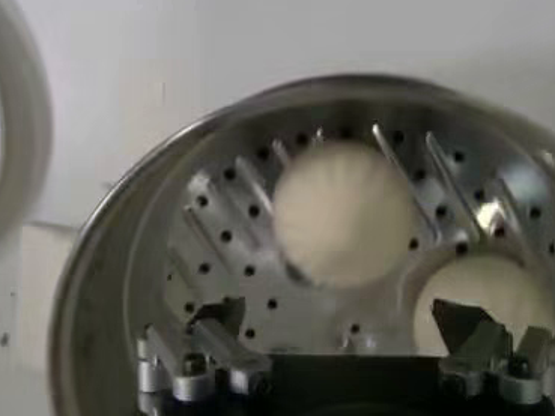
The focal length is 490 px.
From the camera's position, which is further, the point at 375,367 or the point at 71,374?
the point at 71,374

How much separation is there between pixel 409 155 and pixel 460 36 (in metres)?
0.170

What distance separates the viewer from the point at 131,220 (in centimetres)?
28.1

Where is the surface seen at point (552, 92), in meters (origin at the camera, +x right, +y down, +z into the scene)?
(0.223, -0.093, 0.378)

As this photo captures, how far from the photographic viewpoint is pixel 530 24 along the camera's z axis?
0.367 m

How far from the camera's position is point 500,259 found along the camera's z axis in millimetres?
267

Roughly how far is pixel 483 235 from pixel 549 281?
0.161 ft

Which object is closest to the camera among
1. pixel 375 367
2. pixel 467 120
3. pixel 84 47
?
pixel 375 367

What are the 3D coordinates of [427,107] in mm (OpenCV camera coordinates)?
(79, -53, 250)

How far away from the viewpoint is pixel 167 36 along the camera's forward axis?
1.331 ft

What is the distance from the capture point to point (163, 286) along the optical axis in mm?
310

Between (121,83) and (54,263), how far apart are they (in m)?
0.215

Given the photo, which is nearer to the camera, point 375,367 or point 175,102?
point 375,367

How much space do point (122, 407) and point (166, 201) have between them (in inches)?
4.93

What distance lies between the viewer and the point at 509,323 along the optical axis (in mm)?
249

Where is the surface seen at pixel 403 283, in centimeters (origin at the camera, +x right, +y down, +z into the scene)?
(7.5, 4.4, 28.8)

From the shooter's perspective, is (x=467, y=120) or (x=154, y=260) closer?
(x=467, y=120)

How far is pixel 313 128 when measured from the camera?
0.269m

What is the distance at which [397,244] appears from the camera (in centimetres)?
25.2

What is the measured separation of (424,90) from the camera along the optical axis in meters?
0.190

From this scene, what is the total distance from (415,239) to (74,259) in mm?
179

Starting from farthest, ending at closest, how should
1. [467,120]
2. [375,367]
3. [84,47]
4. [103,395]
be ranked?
[84,47], [103,395], [467,120], [375,367]
